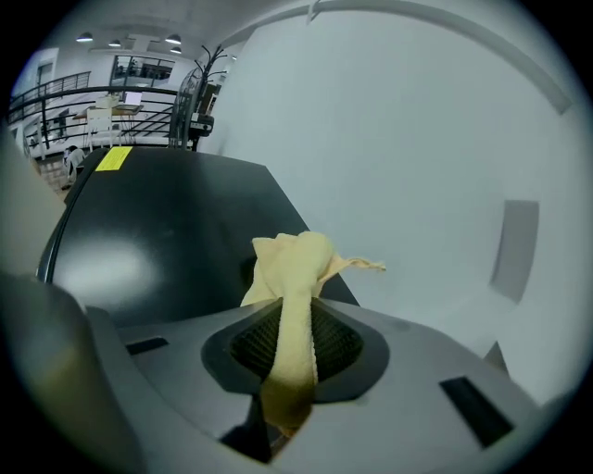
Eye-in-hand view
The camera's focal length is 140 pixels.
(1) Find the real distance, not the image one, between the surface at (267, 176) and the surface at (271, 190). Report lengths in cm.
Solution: Roughly 6.1 centimetres in a straight line.
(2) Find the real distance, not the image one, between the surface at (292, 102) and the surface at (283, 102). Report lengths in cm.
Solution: Roughly 6.8 centimetres in a straight line.
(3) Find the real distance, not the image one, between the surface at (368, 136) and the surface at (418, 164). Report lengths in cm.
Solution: Roughly 19.4 centimetres in a straight line.
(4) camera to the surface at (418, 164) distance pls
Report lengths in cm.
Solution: It's about 32.9 centimetres away.
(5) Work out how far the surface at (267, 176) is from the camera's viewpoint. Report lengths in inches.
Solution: Somewhere near 13.9 inches.
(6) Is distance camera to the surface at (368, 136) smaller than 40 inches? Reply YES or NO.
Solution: YES
